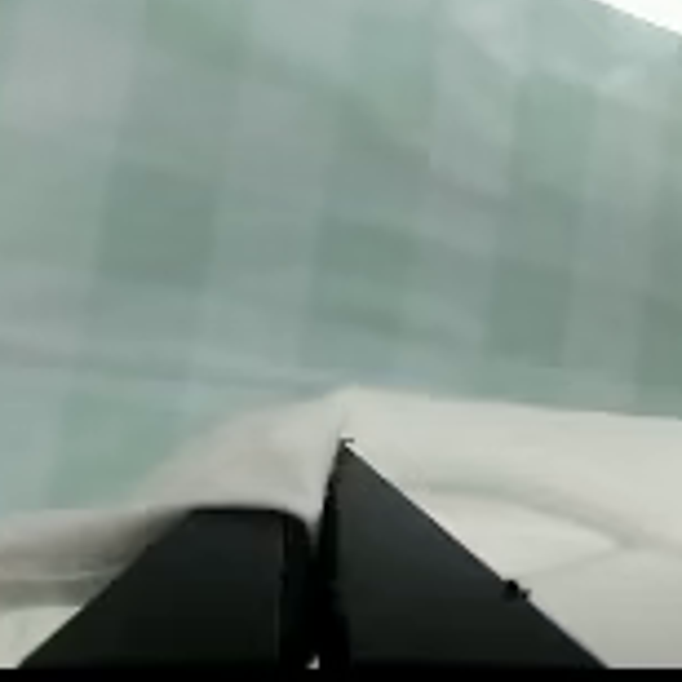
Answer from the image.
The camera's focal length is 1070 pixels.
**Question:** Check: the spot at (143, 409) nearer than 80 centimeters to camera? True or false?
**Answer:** true

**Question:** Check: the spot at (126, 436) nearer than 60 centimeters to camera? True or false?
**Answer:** true

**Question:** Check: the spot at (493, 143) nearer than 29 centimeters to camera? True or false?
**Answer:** false

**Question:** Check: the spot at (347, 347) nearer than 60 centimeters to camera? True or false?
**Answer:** true

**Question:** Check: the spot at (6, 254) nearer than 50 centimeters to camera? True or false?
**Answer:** true

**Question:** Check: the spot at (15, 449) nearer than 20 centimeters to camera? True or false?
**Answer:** false

